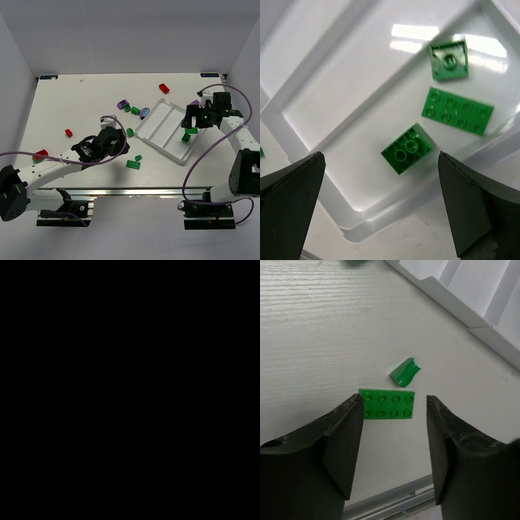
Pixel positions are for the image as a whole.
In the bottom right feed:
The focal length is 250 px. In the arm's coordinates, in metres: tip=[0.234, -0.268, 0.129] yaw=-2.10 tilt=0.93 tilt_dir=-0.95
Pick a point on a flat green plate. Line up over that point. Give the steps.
Flat green plate: pixel (387, 405)
Spot straight below the gripper: (343, 382)
Offset right in the image ≈ 0.044 m
Offset up in the image ≈ -0.026 m
Image right, in the arm's axes = (cos(yaw), sin(yaw)) = (cos(-2.10), sin(-2.10)) = (-0.505, -0.863)
Image up, in the arm's axes = (-sin(yaw), cos(yaw)) = (0.863, -0.505)
Move = offset right * image right + offset up * image up = 0.044 * (-0.505, -0.863) + (-0.026) * (0.863, -0.505) = (-0.045, -0.025) m
Target = tip + move = (0.234, -0.268) + (-0.045, -0.025) = (0.189, -0.293) m
Distance to move = sqrt((-0.045)^2 + (-0.025)^2) = 0.051 m
Lined up to begin with (within 0.02 m)? 0.051 >= 0.02, so no
